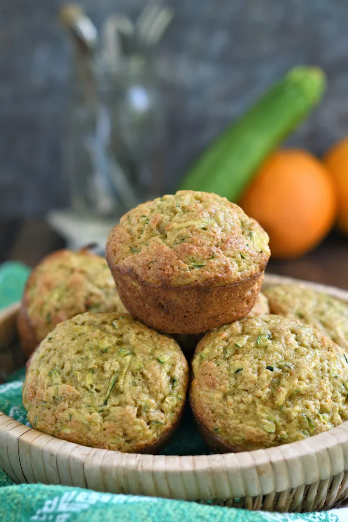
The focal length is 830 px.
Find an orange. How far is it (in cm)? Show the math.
Location: (292, 201)
Edges: (288, 149), (295, 255)
Span in pixels = sqrt((295 - 288)^2 + (255 - 149)^2) = 106 px
Physical span: about 7.8 cm
Depth = focal length * physical span / span in pixels = 830 * 7.8 / 106 = 61.1 cm
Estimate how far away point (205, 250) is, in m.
0.38
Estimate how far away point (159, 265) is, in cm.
38.1
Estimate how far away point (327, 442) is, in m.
0.36
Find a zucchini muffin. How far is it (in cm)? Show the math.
Location: (187, 262)
Edges: (107, 262), (267, 261)
Span in pixels = sqrt((267 - 107)^2 + (262 - 261)^2) = 160 px
Physical span: about 7.5 cm
Depth = focal length * physical span / span in pixels = 830 * 7.5 / 160 = 38.9 cm
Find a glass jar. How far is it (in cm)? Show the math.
Location: (113, 137)
Edges: (107, 215), (123, 60)
Span in pixels = sqrt((123 - 107)^2 + (215 - 60)^2) = 156 px
Physical span: about 11.8 cm
Depth = focal length * physical span / span in pixels = 830 * 11.8 / 156 = 62.8 cm
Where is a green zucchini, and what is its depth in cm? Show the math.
Location: (255, 134)
Edges: (181, 189), (321, 69)
Span in pixels = sqrt((321 - 181)^2 + (189 - 69)^2) = 184 px
Physical span: about 13.5 cm
Depth = focal length * physical span / span in pixels = 830 * 13.5 / 184 = 60.9 cm
